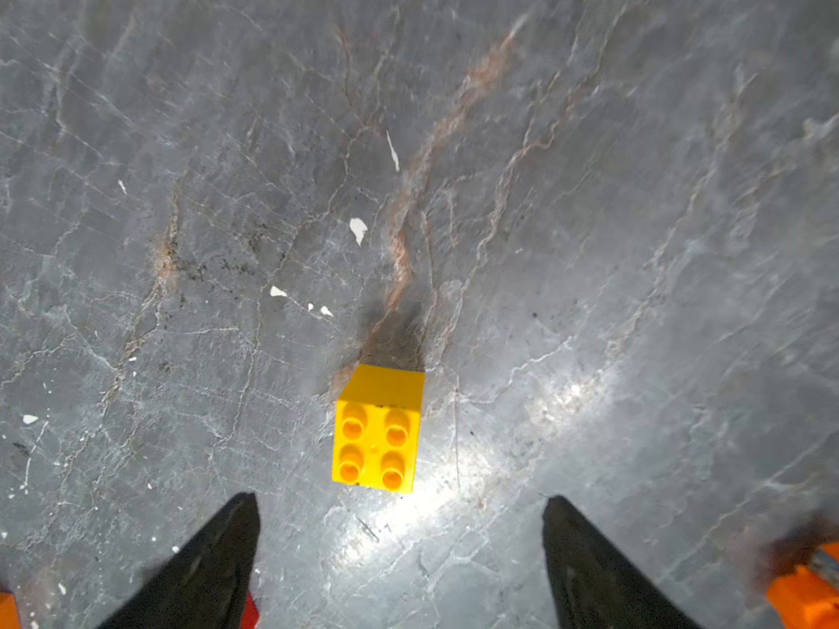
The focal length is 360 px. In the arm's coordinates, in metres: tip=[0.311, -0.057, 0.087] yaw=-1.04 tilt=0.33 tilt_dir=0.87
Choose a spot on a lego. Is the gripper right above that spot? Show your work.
Lego: pixel (382, 397)
Spot straight below the gripper: (419, 432)
Offset right in the image ≈ -0.016 m
Offset up in the image ≈ 0.009 m
Image right, in the arm's axes = (cos(yaw), sin(yaw)) = (cos(-1.04), sin(-1.04)) = (0.506, -0.862)
Image up, in the arm's axes = (-sin(yaw), cos(yaw)) = (0.862, 0.506)
Move = offset right · image right + offset up · image up = -0.016 · (0.506, -0.862) + 0.009 · (0.862, 0.506) = (0.000, 0.018) m
New position = tip + move = (0.311, -0.057) + (0.000, 0.018) = (0.311, -0.039) m
Length of the move = √(0.000² + 0.018²) = 0.018 m
Lined up (within 0.02 m)? 0.018 < 0.02, so yes
